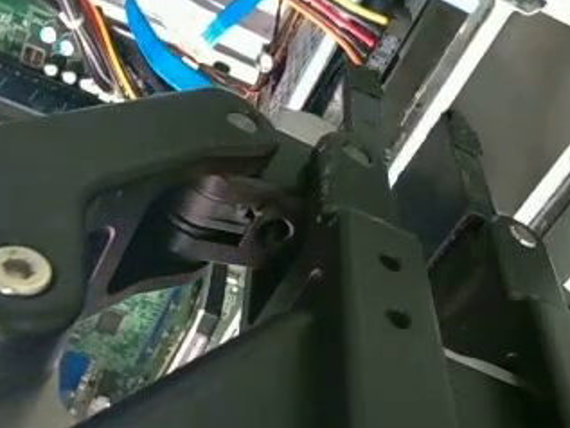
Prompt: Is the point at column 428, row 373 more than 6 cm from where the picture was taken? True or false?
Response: True.

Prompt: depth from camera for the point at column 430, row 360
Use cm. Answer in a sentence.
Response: The camera sees the point at column 430, row 360 at a depth of 8.0 cm.

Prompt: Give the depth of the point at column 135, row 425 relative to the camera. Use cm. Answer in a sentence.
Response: From the viewpoint of this photo, the point at column 135, row 425 is 6.8 cm away.

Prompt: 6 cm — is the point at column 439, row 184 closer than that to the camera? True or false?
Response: False.

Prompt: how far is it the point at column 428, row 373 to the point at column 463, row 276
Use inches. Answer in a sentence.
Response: The distance of the point at column 428, row 373 from the point at column 463, row 276 is about 1.8 in.

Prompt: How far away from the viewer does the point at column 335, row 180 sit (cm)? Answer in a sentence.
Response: Relative to the camera, the point at column 335, row 180 sits at a depth of 10.9 cm.

